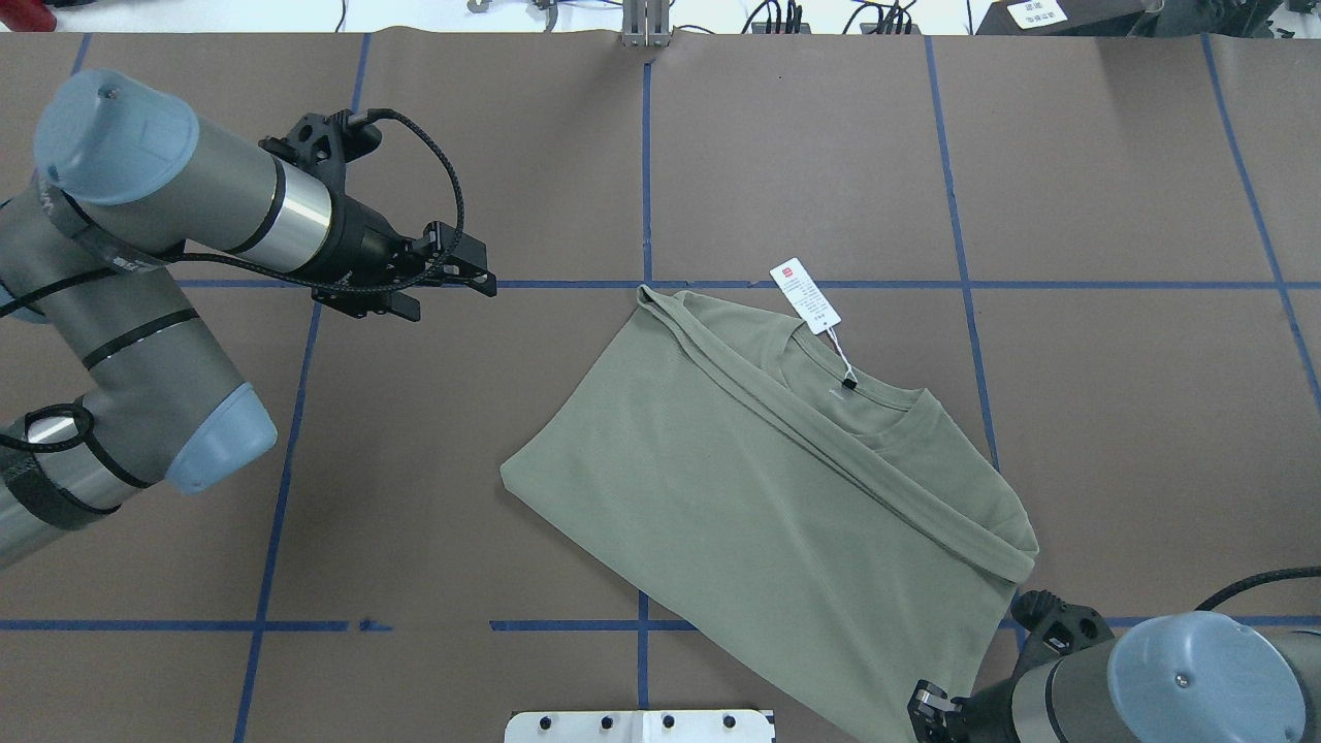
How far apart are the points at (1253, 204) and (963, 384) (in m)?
0.485
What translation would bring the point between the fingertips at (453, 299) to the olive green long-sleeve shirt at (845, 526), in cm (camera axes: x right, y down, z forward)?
39.9, 23.8, 10.3
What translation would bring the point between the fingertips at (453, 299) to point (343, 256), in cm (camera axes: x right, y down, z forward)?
-3.6, -1.7, -15.5
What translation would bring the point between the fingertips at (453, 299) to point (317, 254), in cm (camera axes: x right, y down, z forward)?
-4.9, -1.6, -16.7
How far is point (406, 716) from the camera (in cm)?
72.3
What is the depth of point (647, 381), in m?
0.837
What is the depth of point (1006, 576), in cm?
75.6
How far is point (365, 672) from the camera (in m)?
0.736
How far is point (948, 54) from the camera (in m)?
1.031
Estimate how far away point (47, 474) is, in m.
0.452
